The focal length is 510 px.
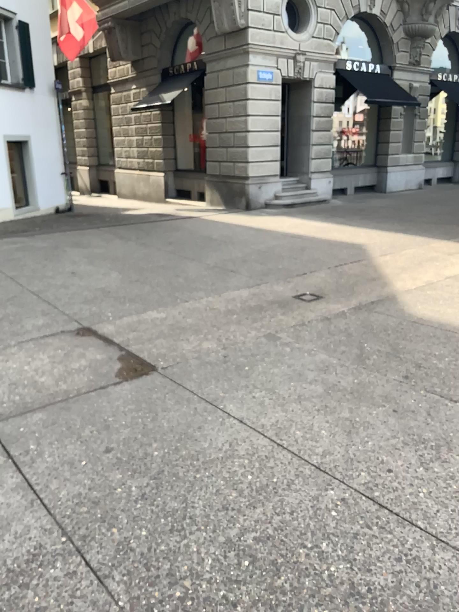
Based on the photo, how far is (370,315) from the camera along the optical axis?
459cm

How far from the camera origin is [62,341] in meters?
4.09

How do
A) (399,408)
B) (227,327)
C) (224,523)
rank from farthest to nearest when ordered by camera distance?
(227,327) > (399,408) > (224,523)

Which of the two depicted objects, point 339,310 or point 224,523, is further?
point 339,310

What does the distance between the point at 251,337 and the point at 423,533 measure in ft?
7.48

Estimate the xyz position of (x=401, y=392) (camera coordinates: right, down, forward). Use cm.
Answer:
(107, 58, 319)

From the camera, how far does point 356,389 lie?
3.25 m

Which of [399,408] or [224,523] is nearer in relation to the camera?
[224,523]

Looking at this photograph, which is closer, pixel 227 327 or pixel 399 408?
pixel 399 408

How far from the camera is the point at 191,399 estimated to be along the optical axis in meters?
3.17

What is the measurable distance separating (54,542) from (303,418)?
1.45 meters

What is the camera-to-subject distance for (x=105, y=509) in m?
2.22

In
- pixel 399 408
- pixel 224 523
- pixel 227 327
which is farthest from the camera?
pixel 227 327

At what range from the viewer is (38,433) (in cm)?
282

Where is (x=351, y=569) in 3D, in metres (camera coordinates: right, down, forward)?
(0.45, 0.99, 1.89)

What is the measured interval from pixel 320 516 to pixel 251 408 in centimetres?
96

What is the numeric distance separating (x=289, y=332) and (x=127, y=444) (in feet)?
6.33

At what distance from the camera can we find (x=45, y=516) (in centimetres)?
219

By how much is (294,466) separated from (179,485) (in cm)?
56

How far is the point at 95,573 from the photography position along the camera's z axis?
1.90 m

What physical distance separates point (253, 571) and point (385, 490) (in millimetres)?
743

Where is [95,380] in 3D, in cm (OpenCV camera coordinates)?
(-89, 54, 345)

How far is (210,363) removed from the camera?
12.1 ft
